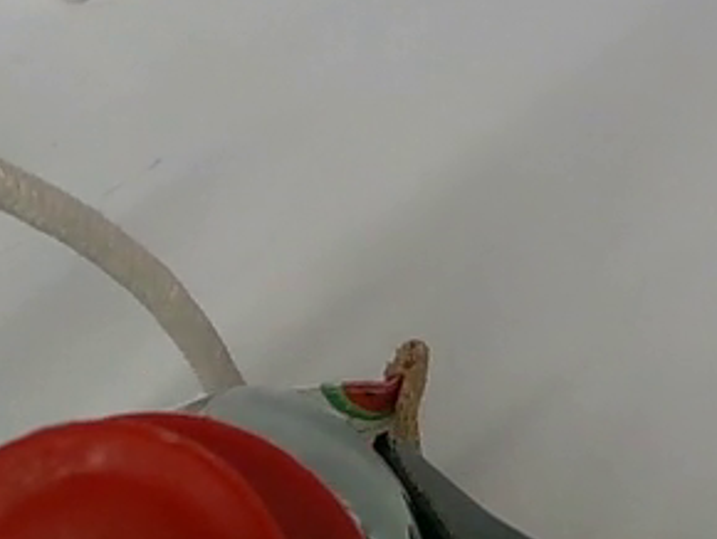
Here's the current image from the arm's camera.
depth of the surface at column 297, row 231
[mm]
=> The surface at column 297, row 231 sits about 448 mm away.
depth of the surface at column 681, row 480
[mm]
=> The surface at column 681, row 480 sits about 381 mm away.
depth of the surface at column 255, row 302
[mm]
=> The surface at column 255, row 302 sits about 431 mm away.
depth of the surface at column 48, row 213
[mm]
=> The surface at column 48, row 213 sits about 198 mm away.
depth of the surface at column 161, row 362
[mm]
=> The surface at column 161, row 362 sits about 419 mm away.
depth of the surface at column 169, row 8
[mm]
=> The surface at column 169, row 8 sits about 524 mm away.
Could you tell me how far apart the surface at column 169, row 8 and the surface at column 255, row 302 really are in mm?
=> Around 190 mm.
